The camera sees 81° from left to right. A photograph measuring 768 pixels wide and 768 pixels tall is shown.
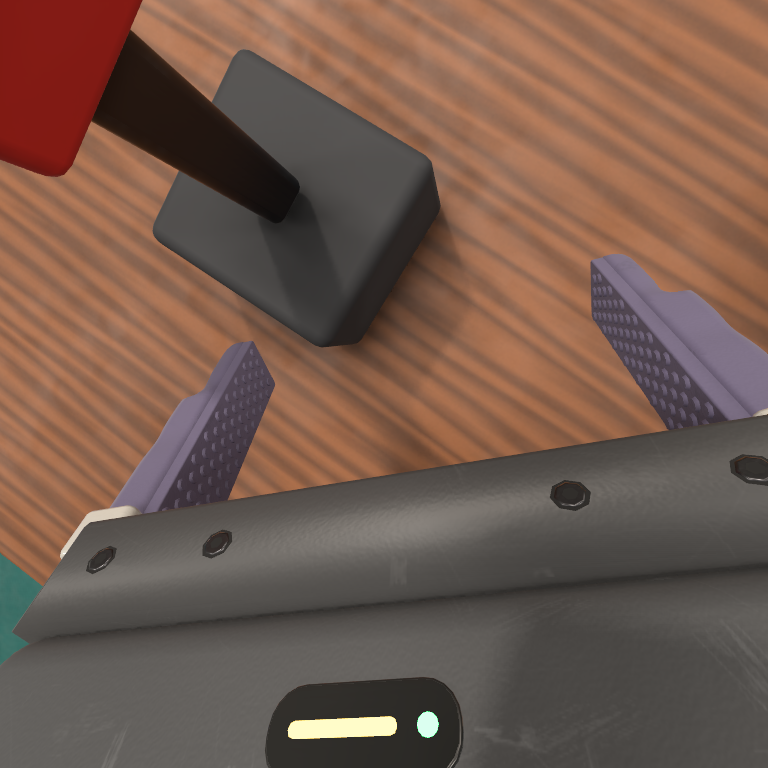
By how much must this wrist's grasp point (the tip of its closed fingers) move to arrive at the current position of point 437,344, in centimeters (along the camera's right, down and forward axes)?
(2.5, -0.7, 14.5)

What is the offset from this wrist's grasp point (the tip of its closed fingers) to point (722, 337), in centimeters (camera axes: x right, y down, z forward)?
(5.8, 0.9, -6.0)

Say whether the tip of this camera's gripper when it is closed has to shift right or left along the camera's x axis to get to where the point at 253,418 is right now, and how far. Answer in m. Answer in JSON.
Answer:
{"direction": "left", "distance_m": 0.053}

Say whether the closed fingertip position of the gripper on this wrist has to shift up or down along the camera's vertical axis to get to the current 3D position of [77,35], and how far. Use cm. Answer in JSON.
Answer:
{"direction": "up", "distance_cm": 4.5}

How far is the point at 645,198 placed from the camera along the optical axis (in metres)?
0.265

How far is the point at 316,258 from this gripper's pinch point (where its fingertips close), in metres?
0.100

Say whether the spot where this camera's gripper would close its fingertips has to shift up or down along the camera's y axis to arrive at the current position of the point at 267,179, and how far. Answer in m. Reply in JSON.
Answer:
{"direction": "up", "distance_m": 0.067}

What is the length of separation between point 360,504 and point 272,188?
17.1 centimetres

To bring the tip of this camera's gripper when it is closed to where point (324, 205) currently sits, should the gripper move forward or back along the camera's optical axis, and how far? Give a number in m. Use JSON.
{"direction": "forward", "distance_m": 0.074}

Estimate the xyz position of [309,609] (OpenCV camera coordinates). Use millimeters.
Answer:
(-9, 28, 56)

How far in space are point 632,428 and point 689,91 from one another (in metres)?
0.196

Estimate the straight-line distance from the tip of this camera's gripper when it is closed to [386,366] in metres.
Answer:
0.154

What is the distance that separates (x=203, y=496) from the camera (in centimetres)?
11.4

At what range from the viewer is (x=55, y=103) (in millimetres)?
85

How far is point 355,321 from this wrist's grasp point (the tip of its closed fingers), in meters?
0.111

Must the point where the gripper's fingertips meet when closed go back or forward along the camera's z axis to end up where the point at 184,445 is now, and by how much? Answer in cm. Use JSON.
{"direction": "back", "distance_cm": 3.6}

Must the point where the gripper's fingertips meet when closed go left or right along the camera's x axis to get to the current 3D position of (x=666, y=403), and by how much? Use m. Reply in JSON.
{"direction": "right", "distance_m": 0.052}

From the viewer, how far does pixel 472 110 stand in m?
0.277

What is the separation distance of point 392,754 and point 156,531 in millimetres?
51

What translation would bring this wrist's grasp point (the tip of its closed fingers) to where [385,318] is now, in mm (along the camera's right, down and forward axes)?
(-10, -25, 150)
